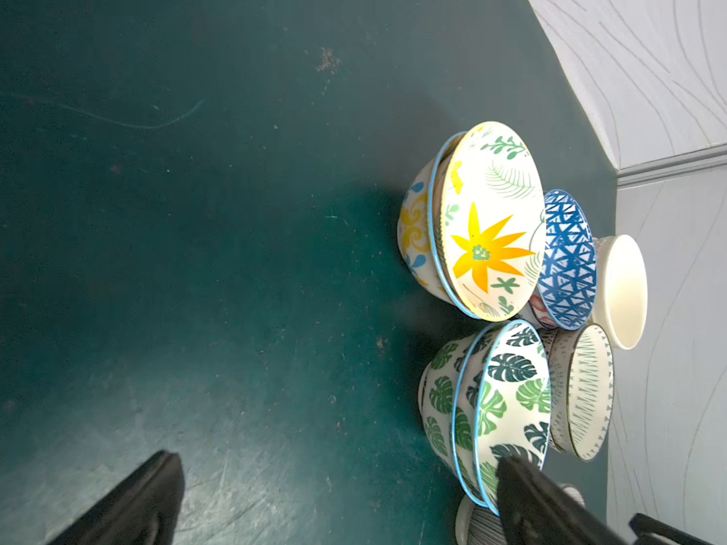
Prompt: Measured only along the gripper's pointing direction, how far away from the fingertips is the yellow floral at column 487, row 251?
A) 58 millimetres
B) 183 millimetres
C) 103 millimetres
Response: B)

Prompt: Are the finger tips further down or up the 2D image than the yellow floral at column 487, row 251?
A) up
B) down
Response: B)

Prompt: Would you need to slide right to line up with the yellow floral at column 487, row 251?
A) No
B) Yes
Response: B)

